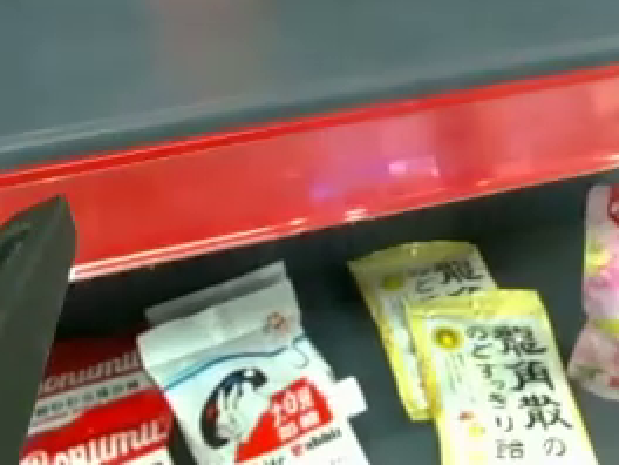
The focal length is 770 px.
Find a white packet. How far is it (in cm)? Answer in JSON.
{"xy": [233, 362], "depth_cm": 64.3}
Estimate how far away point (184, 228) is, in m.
0.27
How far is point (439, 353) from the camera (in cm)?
67.9
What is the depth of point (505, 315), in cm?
71.6
